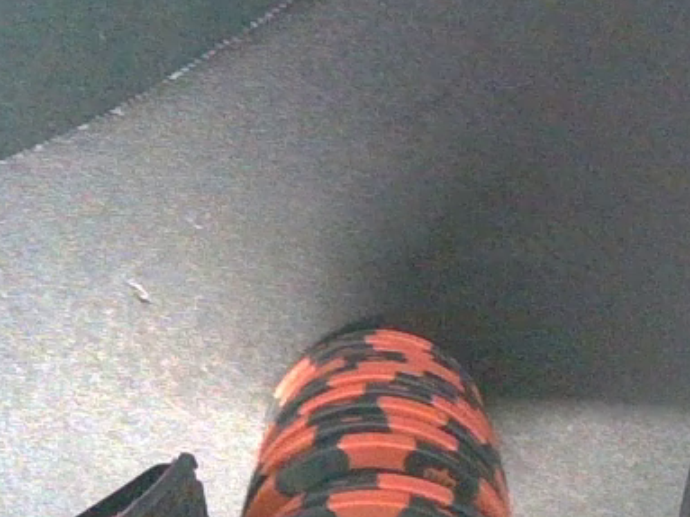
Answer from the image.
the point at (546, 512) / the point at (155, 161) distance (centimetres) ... 9.8
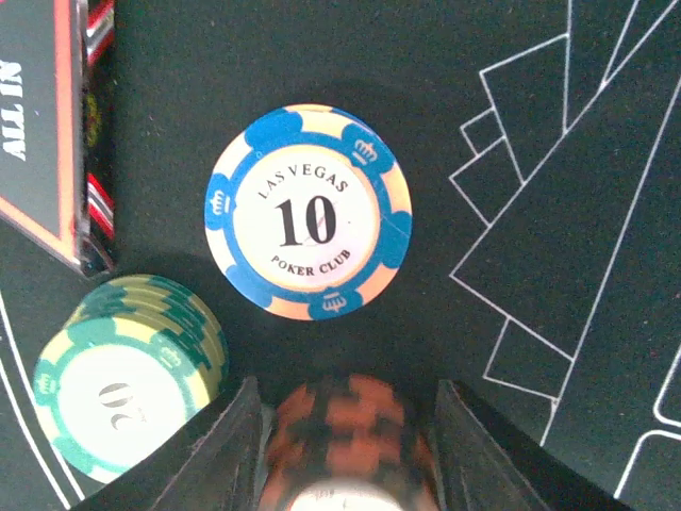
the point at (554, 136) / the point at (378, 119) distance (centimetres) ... 3.6
